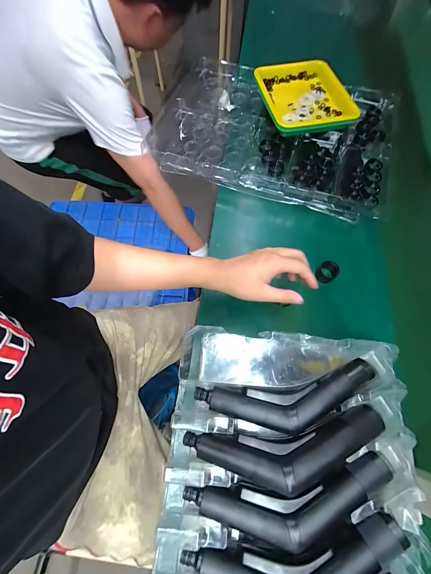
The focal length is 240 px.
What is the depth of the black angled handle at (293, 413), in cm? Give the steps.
Opposite edges: (195, 399), (372, 367)
Real size ≈ 22.1 cm
Size in the image = √((372 - 195)² + (399 - 367)²) = 180 px
Depth = focal length · real size / size in the image = 240 · 22.1 / 180 = 29.5 cm
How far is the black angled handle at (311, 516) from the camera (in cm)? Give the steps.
Opposite edges: (199, 512), (392, 475)
Real size ≈ 21.3 cm
Size in the image = √((392 - 199)² + (512 - 475)²) = 197 px
Depth = focal length · real size / size in the image = 240 · 21.3 / 197 = 25.9 cm
